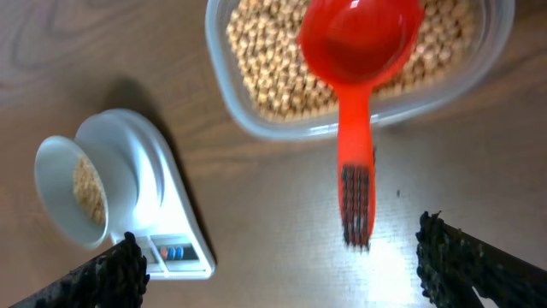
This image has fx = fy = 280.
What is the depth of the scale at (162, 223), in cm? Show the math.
Physical size ≈ 22.4 cm
Opposite edges: (108, 110), (174, 279)
Size in the image = √((174 - 108)² + (279 - 110)²) = 181 px
Distance = focal length × physical size / size in the image = 280 × 22.4 / 181 = 34.7 cm
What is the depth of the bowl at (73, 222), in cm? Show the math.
Physical size ≈ 11.6 cm
Opposite edges: (41, 145), (118, 221)
Size in the image = √((118 - 41)² + (221 - 145)²) = 108 px
Distance = focal length × physical size / size in the image = 280 × 11.6 / 108 = 30.1 cm
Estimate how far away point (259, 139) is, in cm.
27.2
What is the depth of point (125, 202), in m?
0.286
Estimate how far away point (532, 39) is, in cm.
17.3
